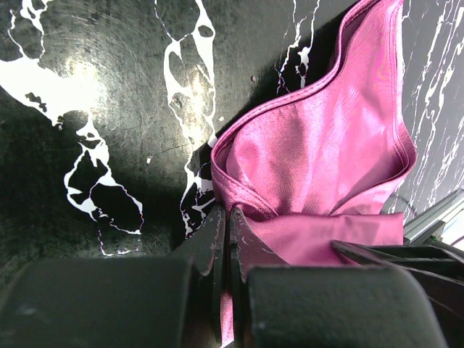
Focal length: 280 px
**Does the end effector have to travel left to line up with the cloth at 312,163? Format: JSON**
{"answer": false}

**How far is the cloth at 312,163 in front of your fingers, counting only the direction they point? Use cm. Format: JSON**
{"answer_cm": 4.3}

